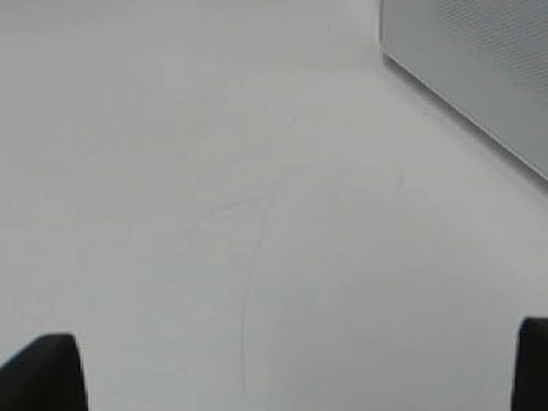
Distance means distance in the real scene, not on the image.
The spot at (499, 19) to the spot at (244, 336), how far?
0.216 m
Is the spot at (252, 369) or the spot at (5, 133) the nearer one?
The spot at (252, 369)
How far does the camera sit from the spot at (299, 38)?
0.567 m
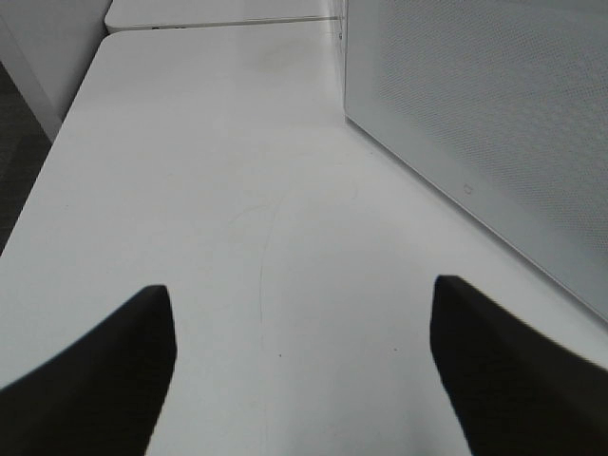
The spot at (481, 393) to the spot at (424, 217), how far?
0.361 m
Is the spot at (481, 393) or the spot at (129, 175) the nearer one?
The spot at (481, 393)
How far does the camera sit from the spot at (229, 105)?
0.579 m
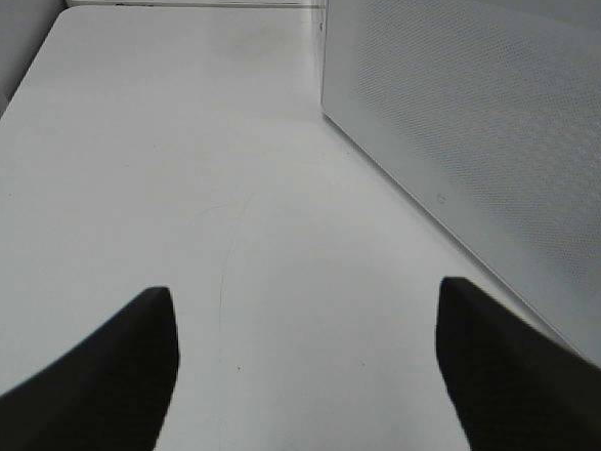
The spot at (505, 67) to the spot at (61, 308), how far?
0.367 m
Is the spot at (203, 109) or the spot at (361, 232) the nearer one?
The spot at (361, 232)
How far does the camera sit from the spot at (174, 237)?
0.447 m
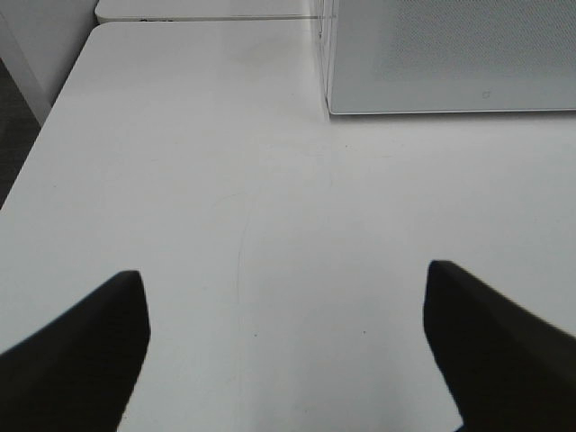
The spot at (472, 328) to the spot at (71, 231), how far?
0.431 m
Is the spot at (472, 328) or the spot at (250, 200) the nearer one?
The spot at (472, 328)
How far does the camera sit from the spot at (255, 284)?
0.402 m
